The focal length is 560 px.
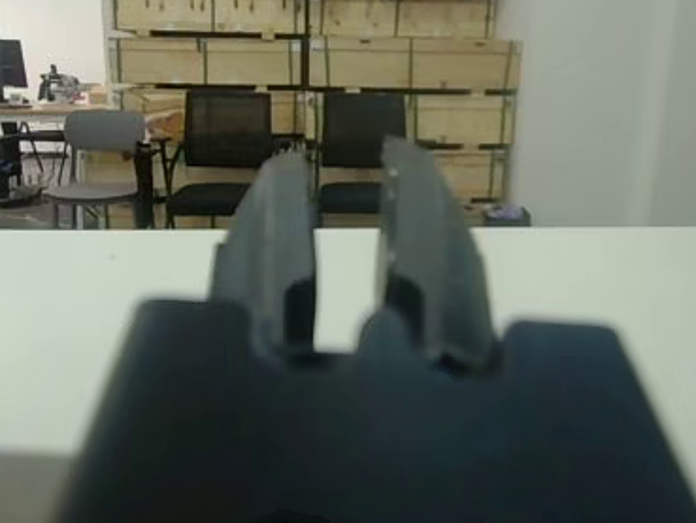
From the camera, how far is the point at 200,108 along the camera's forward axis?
2.433 m

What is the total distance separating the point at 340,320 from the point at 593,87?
2.435 metres

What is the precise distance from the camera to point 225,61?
258.2 cm

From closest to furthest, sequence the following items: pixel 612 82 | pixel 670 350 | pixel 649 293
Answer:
pixel 670 350 < pixel 649 293 < pixel 612 82

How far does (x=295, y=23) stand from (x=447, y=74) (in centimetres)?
78.7

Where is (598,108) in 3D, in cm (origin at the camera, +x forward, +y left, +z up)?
(246.1, -112.7, 68.7)

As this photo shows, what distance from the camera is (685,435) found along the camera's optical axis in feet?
0.996

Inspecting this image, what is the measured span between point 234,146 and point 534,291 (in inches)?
85.49

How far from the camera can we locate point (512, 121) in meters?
2.731

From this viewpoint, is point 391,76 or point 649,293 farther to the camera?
point 391,76

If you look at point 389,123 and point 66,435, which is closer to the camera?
point 66,435

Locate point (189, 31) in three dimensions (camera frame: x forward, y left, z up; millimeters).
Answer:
(2531, 749, 1088)

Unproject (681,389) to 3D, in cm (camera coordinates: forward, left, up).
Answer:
(34.9, -20.2, -7.7)

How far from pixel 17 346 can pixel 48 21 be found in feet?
14.855

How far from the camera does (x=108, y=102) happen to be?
2582 millimetres

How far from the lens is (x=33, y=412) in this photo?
1.035 ft

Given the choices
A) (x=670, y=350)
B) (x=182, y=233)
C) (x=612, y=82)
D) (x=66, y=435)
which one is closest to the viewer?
(x=66, y=435)

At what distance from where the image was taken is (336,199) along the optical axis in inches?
97.19

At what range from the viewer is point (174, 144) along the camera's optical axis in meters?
2.356

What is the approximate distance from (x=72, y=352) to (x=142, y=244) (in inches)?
10.12

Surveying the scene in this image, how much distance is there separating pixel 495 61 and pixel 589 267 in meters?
2.369

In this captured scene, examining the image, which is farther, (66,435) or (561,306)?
(561,306)

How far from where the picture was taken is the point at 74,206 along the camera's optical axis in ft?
7.186
